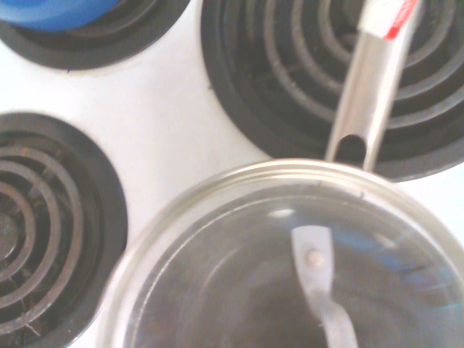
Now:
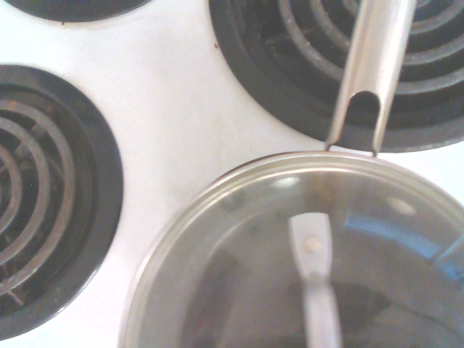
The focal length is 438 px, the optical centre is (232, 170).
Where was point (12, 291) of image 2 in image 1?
[30, 324]
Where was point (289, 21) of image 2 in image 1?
[276, 63]
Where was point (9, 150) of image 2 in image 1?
[22, 193]
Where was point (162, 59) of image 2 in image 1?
[159, 101]
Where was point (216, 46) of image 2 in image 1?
[209, 87]
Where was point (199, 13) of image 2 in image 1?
[193, 57]
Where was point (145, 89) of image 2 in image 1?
[145, 130]
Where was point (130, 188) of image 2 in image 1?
[134, 224]
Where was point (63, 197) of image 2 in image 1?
[73, 236]
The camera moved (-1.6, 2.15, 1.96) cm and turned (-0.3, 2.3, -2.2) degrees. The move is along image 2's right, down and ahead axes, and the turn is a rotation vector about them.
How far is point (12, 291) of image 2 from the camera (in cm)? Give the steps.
In image 1: (30, 324)
Lens distortion: small
With the camera's turn undone = (30, 324) rotated by (0.3, -2.3, 2.2) degrees = (3, 316)
Shift in y = 316 - 291 = 25 px
Pixels from centre = 316 - 170 = 146 px
Depth = (focal length · move down - pixels from centre · move ahead) / shift = (438 · 2.15 - 146 · 1.96) / 25 = (941.7 - 286.16) / 25 = 655.54 / 25 = 26.2 cm
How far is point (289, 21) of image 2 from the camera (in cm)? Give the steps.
In image 1: (276, 63)
Lens distortion: small
With the camera's turn undone = (276, 63) rotated by (0.3, -2.3, 2.2) degrees = (262, 62)
Shift in y = 62 - 21 = 41 px
Pixels from centre = 62 - 170 = -108 px
Depth = (focal length · move down - pixels from centre · move ahead) / shift = (438 · 2.15 - (-108) · 1.96) / 41 = (941.7 - (-211.68)) / 41 = 1153.38 / 41 = 28.1 cm
